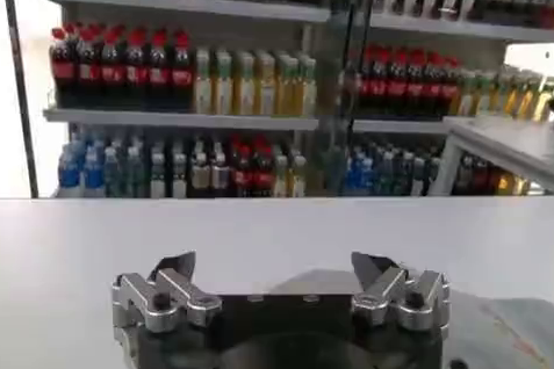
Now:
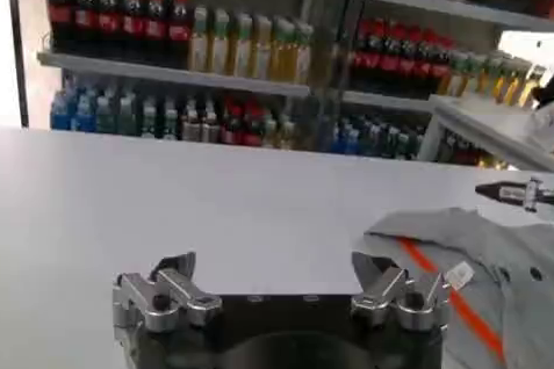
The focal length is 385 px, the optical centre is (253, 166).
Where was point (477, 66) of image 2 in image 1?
[487, 83]
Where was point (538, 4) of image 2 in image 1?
[542, 16]
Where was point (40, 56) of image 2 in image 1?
[45, 113]
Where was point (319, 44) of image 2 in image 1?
[324, 76]
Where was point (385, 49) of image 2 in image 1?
[390, 74]
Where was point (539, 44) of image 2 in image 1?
[547, 55]
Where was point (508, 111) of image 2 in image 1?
[524, 126]
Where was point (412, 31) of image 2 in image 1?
[416, 55]
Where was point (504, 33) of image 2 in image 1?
[510, 47]
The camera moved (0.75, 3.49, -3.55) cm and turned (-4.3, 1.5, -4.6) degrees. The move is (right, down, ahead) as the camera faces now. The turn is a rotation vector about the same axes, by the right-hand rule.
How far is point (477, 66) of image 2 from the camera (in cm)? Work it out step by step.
In image 1: (487, 83)
Lens distortion: small
Without the rotation = (487, 83) rotated by (4.3, -1.5, 4.6) degrees = (484, 73)
Disparity in x = 484 - 477 = 7 px, too small to triangulate
Depth ≈ 145.5 cm
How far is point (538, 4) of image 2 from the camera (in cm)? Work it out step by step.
In image 1: (542, 16)
Lens distortion: small
Without the rotation = (542, 16) rotated by (4.3, -1.5, 4.6) degrees = (547, 9)
Disparity in x = 547 - 538 = 9 px, too small to triangulate
Depth ≈ 143.7 cm
